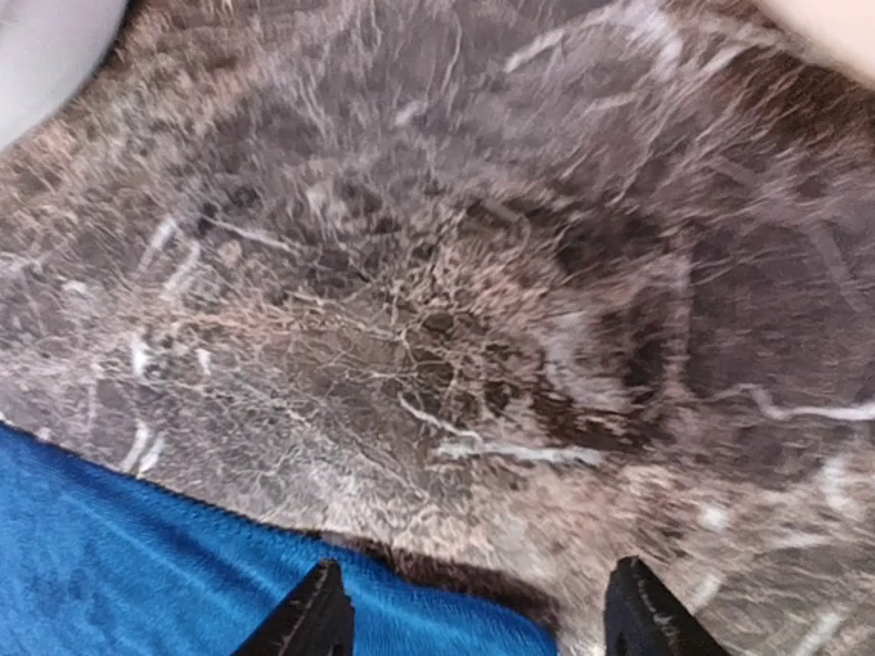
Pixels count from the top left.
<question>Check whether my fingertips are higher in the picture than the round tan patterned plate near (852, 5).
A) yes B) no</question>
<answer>B)</answer>
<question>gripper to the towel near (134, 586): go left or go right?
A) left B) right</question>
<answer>A)</answer>
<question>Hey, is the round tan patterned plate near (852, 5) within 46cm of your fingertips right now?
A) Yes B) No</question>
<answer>A)</answer>
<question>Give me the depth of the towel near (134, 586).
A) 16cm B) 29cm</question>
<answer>A)</answer>
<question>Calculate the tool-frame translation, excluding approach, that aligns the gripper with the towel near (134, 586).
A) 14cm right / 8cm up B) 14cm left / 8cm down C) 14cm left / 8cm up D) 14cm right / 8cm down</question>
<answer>B)</answer>
